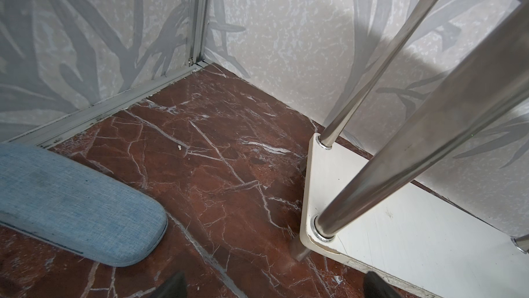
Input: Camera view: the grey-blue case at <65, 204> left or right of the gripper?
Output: Confirmed: left.
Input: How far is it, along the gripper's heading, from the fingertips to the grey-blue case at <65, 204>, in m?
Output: The grey-blue case at <65, 204> is 0.072 m ahead.
